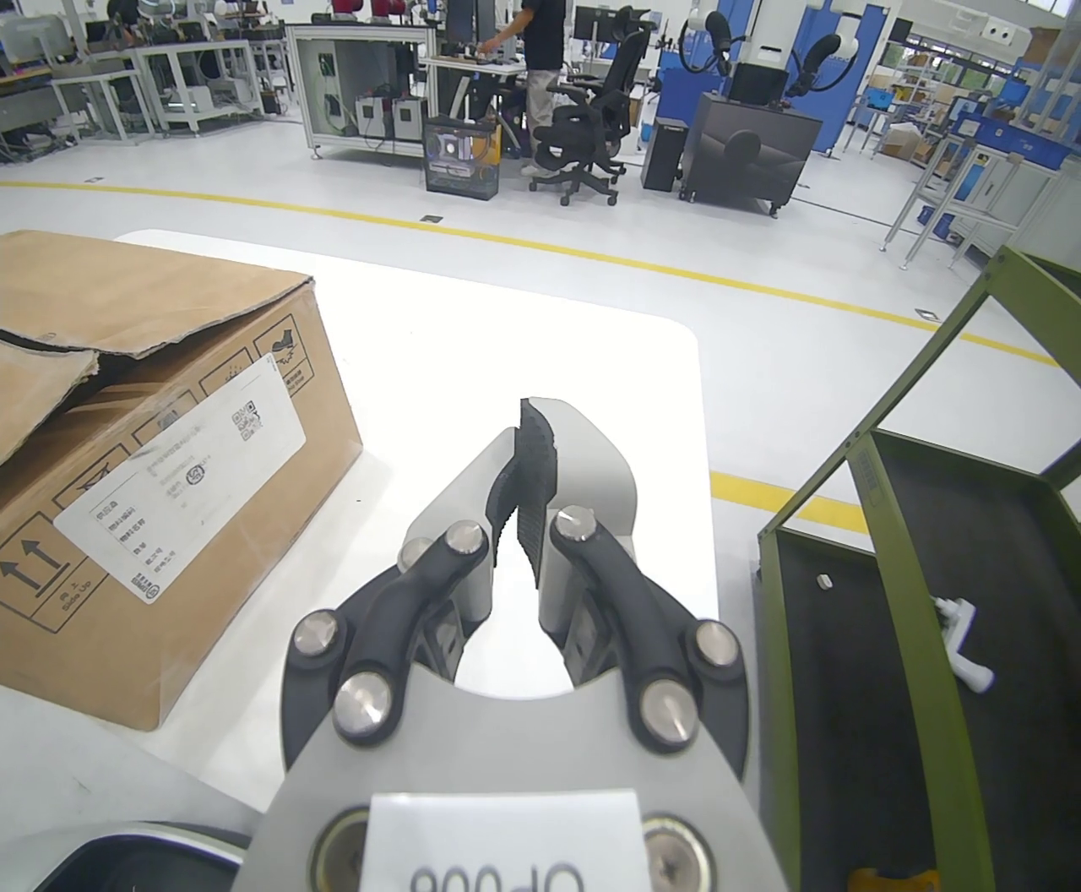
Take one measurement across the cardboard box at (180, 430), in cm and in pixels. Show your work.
True span ≈ 26.5 cm
Opposite edges: (180, 253), (180, 693)
Span in pixels = 693 − 253 = 440 px
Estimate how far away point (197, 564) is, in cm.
20.9
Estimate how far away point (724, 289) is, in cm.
201.5
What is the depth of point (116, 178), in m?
2.687
